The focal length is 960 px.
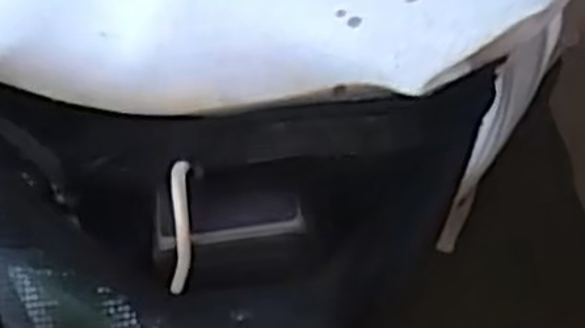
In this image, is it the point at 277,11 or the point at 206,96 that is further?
the point at 206,96

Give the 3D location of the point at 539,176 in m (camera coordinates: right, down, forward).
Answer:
(0.149, 0.007, 0.583)

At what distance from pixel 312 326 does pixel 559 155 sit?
0.879 ft

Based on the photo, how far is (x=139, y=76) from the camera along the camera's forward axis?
0.316 meters

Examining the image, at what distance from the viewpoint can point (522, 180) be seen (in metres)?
0.586

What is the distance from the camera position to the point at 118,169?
339 mm

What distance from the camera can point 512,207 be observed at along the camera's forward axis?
0.585m

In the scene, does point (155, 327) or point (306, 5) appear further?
point (155, 327)

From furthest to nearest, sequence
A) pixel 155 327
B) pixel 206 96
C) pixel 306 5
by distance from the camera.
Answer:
pixel 155 327, pixel 206 96, pixel 306 5

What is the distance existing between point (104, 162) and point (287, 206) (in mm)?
69

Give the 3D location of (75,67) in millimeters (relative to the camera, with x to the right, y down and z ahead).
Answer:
(-72, -32, 319)

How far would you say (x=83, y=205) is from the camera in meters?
0.345

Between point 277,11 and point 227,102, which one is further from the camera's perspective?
point 227,102

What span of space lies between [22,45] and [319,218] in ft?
0.374

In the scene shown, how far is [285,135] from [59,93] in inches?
3.24

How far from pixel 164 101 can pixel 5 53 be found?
5.5 centimetres

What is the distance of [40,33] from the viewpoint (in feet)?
0.991

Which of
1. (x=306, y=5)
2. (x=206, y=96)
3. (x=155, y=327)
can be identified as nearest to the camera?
(x=306, y=5)

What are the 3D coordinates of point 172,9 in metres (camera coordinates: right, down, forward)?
(-0.036, -0.046, 0.285)

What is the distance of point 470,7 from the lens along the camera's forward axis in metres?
0.287

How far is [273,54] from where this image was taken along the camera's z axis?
304 mm

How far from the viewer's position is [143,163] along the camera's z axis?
1.104ft
